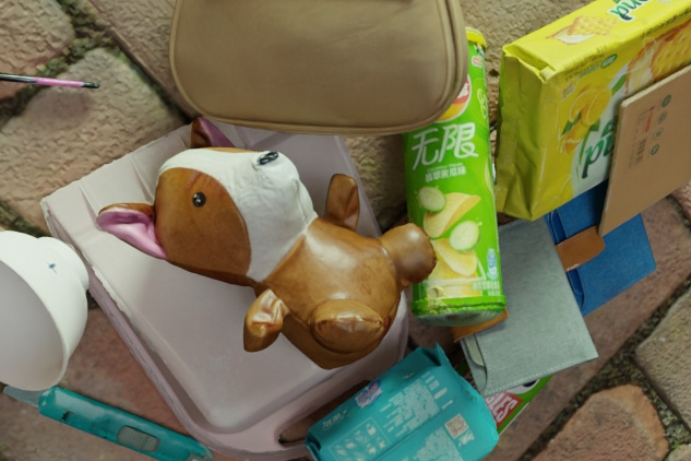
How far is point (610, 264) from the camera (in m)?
0.873
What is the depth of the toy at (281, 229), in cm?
67.0
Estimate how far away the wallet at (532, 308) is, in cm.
81.9
